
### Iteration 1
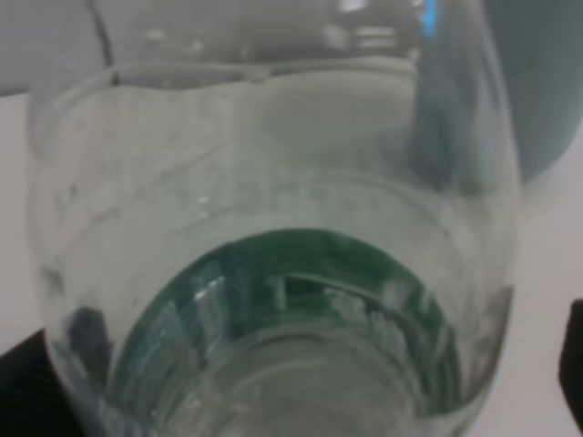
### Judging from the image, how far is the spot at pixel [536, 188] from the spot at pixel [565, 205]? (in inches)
About 0.7 inches.

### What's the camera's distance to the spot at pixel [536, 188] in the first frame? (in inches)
Approximately 10.3 inches.


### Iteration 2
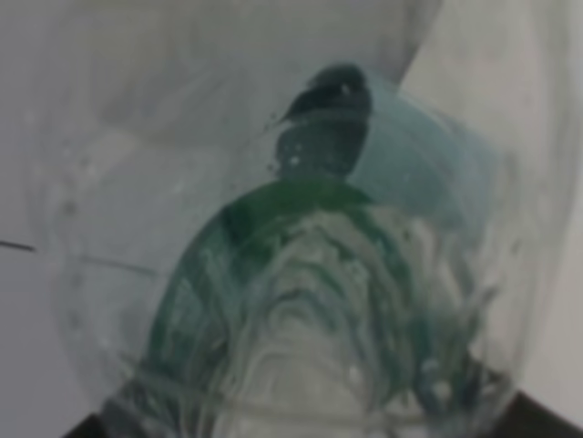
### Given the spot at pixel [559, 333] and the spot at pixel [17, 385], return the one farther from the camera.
Farther: the spot at pixel [17, 385]

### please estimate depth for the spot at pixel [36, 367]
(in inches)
About 18.2 inches.


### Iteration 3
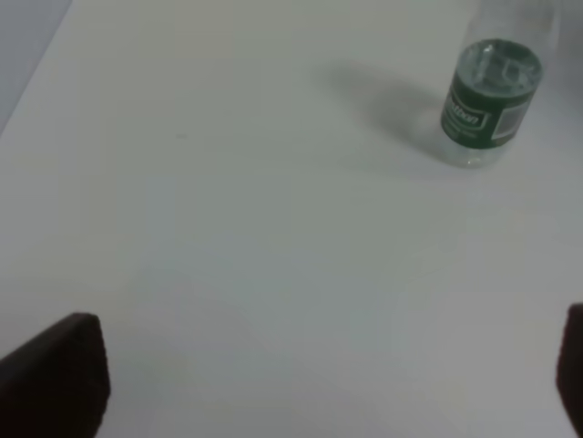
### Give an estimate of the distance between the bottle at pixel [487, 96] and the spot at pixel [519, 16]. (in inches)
Around 2.1 inches, point to point.

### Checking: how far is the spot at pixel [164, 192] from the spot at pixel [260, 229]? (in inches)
~3.4 inches

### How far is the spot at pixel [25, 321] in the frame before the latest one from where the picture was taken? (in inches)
Roughly 17.0 inches from the viewpoint.

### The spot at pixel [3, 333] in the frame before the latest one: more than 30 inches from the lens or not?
No

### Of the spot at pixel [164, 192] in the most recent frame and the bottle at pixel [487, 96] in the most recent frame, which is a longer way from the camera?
That's the spot at pixel [164, 192] in the most recent frame.

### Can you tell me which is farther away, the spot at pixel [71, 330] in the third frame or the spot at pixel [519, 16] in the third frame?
The spot at pixel [519, 16] in the third frame is farther.

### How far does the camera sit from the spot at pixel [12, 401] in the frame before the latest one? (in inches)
Close to 18.6 inches.

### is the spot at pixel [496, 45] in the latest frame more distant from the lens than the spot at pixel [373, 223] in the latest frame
No

